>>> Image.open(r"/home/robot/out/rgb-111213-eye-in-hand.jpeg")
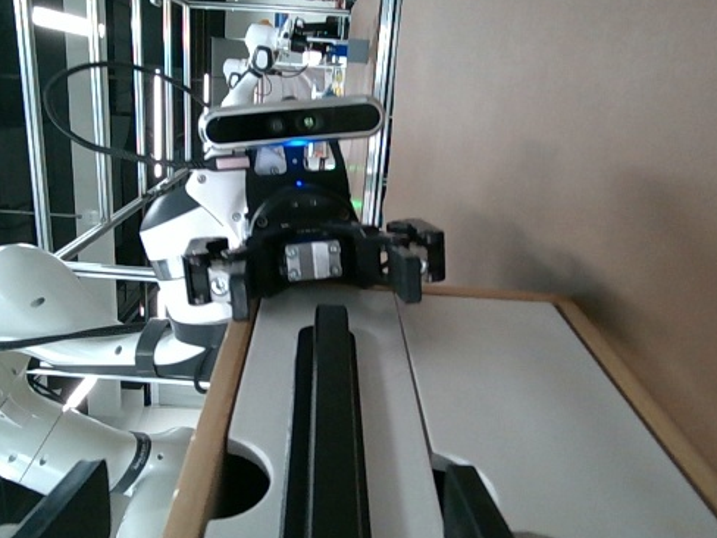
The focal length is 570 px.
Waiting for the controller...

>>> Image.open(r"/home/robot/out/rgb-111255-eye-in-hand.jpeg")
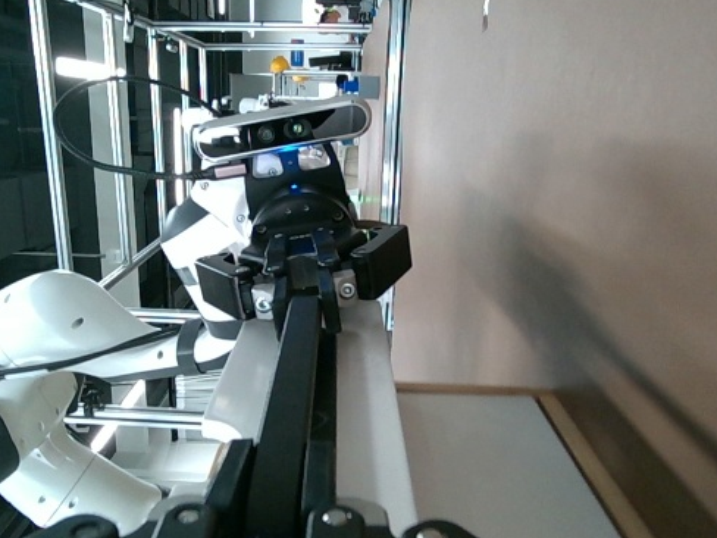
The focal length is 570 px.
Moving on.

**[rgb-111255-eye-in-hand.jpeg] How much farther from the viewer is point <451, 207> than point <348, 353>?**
48.6 cm.

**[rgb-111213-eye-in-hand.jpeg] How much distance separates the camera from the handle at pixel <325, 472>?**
17.3 cm.

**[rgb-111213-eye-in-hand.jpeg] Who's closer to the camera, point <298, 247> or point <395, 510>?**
Point <395, 510>.

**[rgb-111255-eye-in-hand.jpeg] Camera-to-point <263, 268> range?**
28.5 cm.

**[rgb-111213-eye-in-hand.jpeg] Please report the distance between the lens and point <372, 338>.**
27.1 cm.

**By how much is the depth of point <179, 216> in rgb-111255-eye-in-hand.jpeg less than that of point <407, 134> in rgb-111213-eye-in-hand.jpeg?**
65.4 cm.

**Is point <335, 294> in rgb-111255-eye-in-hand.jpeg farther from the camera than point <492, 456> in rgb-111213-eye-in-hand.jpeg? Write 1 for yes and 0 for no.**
1

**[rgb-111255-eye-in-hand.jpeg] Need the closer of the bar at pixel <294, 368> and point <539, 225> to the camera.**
The bar at pixel <294, 368>.

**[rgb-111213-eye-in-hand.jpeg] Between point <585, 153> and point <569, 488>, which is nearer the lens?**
Point <569, 488>.

